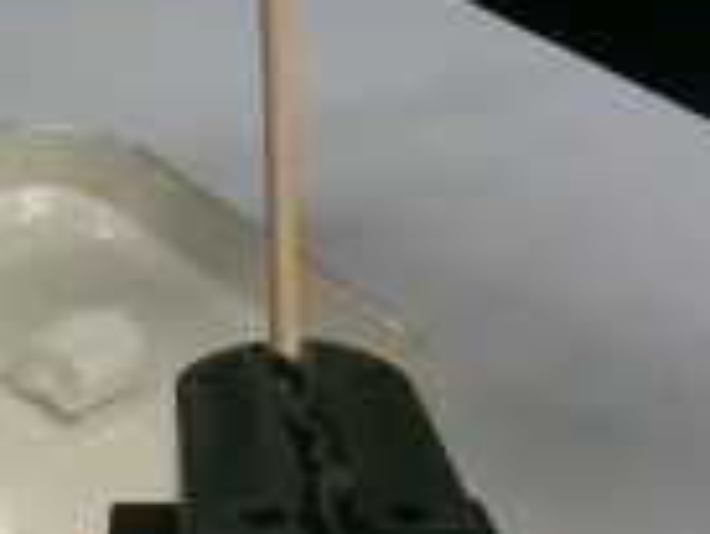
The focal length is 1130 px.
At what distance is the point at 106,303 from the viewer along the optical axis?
29.1 cm

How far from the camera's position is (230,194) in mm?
367

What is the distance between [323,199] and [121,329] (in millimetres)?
137

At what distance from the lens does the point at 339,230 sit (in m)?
0.37

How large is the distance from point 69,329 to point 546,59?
382mm

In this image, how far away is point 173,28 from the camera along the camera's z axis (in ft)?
1.54

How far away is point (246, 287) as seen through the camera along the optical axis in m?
0.31

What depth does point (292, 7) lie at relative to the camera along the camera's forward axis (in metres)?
0.54

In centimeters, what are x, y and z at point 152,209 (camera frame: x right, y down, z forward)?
(-5.9, -1.6, 32.6)

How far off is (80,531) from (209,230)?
0.12 meters

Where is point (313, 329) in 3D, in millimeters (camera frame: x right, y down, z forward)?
(-12, 17, 303)

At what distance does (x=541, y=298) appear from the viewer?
1.222 ft

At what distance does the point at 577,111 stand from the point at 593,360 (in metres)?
0.20

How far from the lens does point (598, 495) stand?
29.3cm
